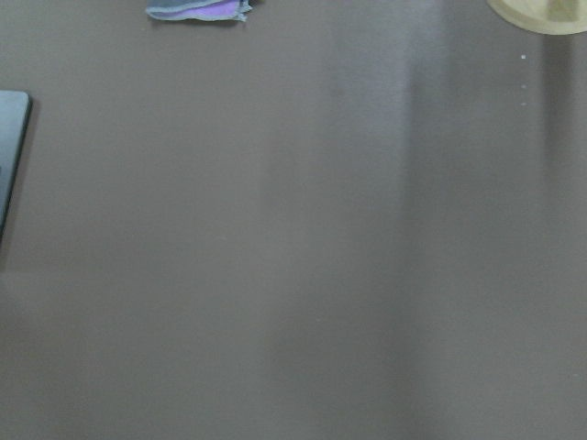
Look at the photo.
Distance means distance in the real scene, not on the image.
distance pixel (412, 281) to pixel (436, 288) ... 2.1 centimetres.
pixel (271, 317) camera depth ... 40.6 centimetres.
depth to pixel (337, 181) ... 41.3 centimetres.
